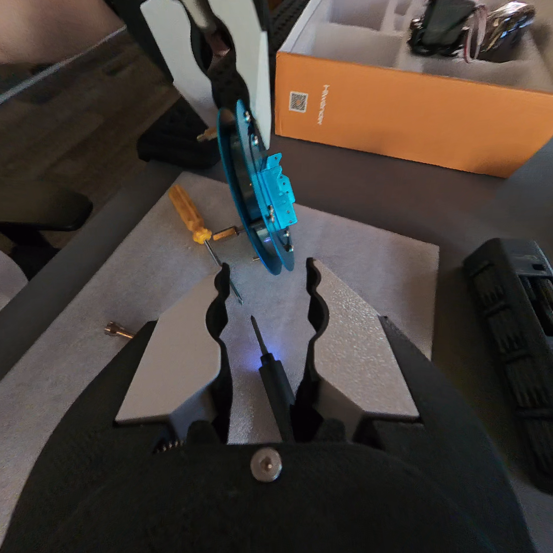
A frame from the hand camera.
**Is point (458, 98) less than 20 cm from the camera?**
Nope

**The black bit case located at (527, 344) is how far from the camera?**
It's about 17.3 cm away.

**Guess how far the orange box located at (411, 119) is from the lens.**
Looks like 28.5 cm.

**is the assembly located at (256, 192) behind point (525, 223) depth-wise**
Nope

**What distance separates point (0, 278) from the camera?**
The depth is 28.4 cm.

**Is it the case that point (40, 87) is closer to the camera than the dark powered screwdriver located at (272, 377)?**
Nope

